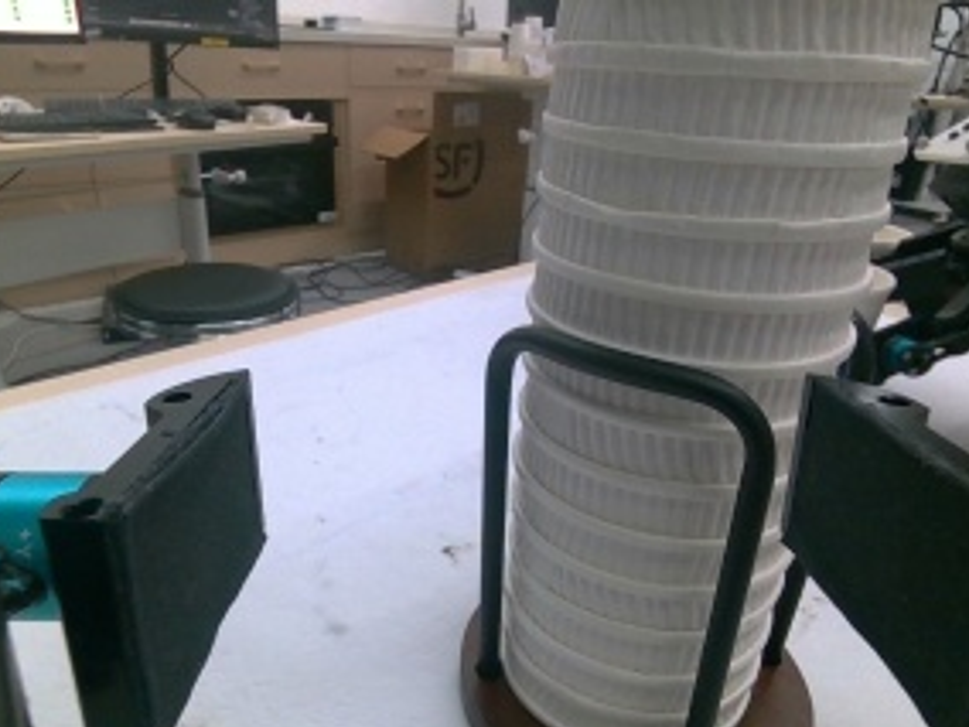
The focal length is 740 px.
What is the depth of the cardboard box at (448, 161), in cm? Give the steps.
Real size ≈ 60.4 cm
Edge pixels: (448, 93), (448, 267)
Size in the image = 267 − 93 = 174 px
Distance = focal length × real size / size in the image = 740 × 60.4 / 174 = 256.9 cm
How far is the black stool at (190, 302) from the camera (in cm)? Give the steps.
Real size ≈ 30.8 cm
Edge pixels: (107, 302), (298, 302)
Size in the image = 298 − 107 = 191 px
Distance = focal length × real size / size in the image = 740 × 30.8 / 191 = 119.3 cm
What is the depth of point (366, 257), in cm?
298.7
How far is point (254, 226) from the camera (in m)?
2.68
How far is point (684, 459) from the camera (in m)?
0.16
